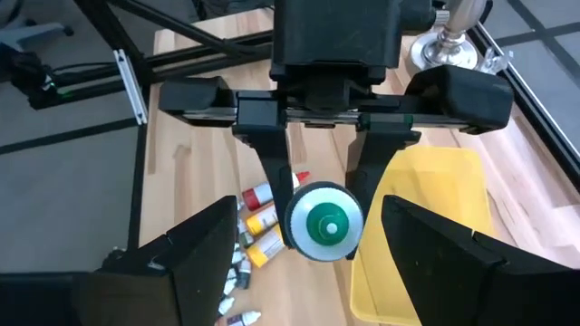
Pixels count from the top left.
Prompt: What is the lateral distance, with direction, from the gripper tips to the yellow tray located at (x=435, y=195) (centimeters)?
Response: 23.3 centimeters right

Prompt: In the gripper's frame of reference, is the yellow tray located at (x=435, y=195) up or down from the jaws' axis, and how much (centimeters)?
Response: 16.8 centimeters down

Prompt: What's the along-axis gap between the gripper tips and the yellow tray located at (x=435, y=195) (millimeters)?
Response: 339 millimeters

